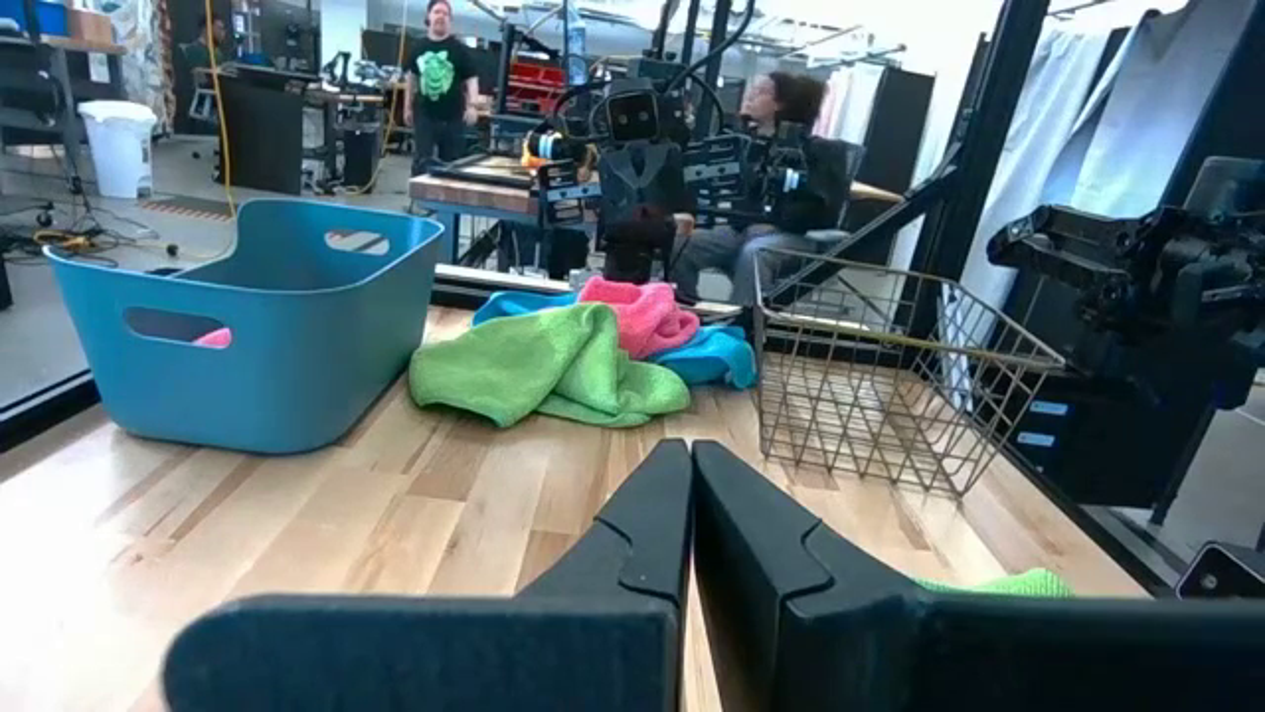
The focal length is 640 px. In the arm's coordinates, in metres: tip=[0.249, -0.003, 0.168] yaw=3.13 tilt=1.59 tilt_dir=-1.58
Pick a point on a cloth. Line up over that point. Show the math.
Cloth: at (538, 362)
Where the gripper would land: below the picture
Offset right in the picture ≈ -0.077 m
Offset up in the picture ≈ 0.394 m
Picture right, in the arm's axes = (cos(yaw), sin(yaw)) = (cos(3.13), sin(3.13)) = (-1.000, 0.012)
Picture up, in the arm's axes = (-sin(yaw), cos(yaw)) = (-0.012, -1.000)
Move = offset right × picture right + offset up × picture up = -0.077 × (-1.000, 0.012) + 0.394 × (-0.012, -1.000) = (0.072, -0.395) m
Goal = tip + move = (0.249, -0.003) + (0.072, -0.395) = (0.321, -0.398) m
Length of the move = √(0.072² + (-0.395)²) = 0.402 m
Already lined up (within 0.02 m)? 0.402 ≥ 0.02, so no
